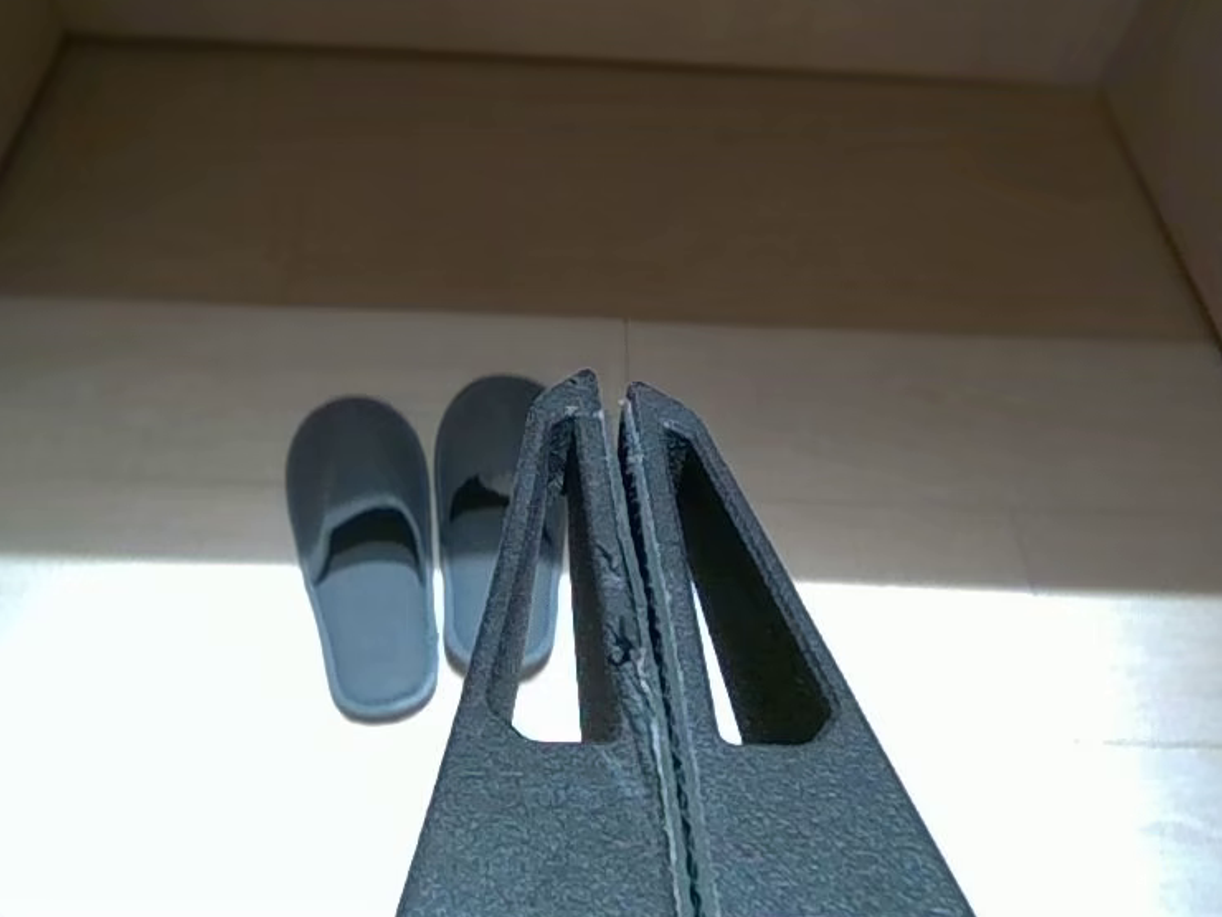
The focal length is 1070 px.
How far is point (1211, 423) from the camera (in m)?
0.92
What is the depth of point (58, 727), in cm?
72.8
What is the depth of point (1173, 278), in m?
1.02
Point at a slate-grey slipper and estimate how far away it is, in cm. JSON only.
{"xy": [352, 470], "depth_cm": 78.6}
